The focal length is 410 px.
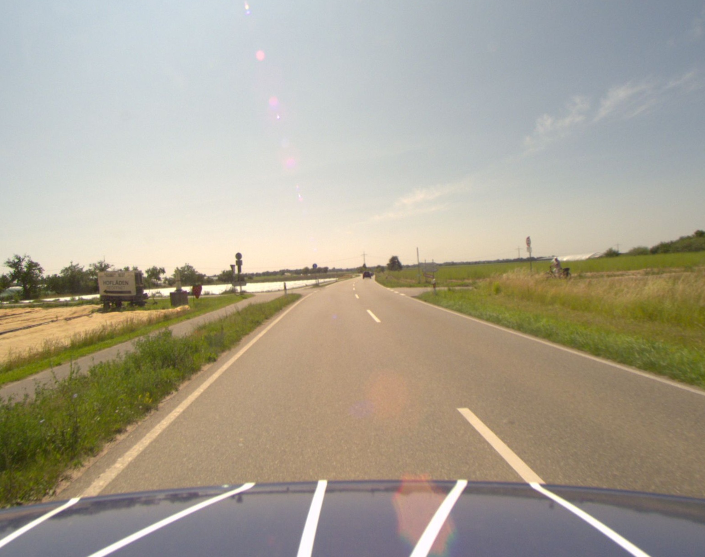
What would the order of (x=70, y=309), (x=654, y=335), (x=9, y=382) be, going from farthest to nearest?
(x=70, y=309), (x=654, y=335), (x=9, y=382)

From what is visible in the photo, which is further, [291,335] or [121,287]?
[121,287]

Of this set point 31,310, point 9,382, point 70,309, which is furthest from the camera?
point 31,310

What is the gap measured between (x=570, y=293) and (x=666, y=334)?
19.3 ft

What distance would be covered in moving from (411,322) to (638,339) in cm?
566

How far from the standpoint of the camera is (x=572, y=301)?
15110mm

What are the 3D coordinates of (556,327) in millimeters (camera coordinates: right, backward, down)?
(5189, -11063, 1258)

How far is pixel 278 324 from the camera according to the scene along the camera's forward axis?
13.2 m

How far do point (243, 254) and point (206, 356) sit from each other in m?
26.3

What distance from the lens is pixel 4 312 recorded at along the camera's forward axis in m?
35.9

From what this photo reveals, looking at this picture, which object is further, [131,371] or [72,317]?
[72,317]

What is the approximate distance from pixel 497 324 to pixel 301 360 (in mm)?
6542

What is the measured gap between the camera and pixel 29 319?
29011mm

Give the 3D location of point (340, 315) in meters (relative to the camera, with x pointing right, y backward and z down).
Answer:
(-0.54, -15.50, 1.35)

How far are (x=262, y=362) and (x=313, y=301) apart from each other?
15667mm

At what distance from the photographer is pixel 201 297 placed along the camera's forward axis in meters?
35.6

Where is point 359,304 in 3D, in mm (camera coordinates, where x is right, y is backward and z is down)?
(263, -19989, 1232)

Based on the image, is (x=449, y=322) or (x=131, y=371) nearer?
(x=131, y=371)

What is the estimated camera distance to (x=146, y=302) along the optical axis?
31.9 metres

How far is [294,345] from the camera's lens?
9355mm

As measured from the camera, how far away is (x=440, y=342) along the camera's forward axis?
9.51m

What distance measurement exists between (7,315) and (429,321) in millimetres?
39116

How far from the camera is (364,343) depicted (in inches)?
370
